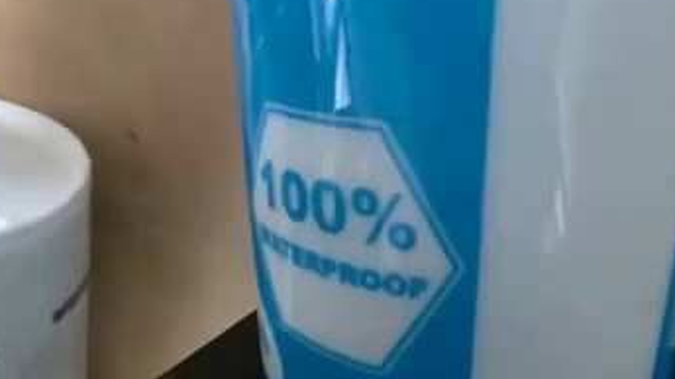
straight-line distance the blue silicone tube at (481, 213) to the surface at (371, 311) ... 0.6 inches
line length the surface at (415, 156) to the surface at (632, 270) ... 0.9 inches
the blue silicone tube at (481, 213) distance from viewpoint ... 2.2 inches
